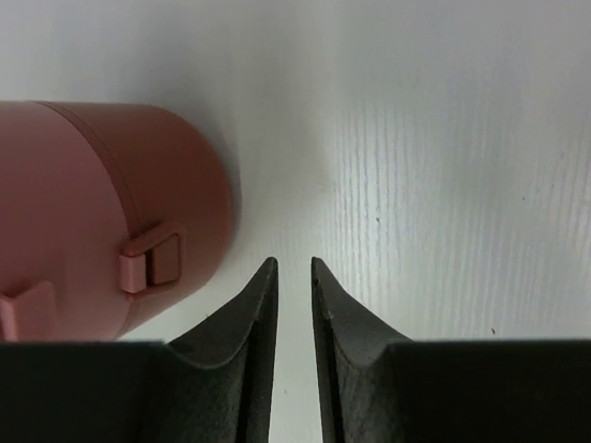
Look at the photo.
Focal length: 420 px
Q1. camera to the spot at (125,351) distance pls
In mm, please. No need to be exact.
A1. About 34 mm.

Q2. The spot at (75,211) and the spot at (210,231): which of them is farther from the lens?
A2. The spot at (210,231).

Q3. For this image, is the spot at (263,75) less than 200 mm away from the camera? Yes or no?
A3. No.

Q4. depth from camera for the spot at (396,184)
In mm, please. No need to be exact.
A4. About 234 mm.

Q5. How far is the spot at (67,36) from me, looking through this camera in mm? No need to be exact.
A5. About 329 mm.

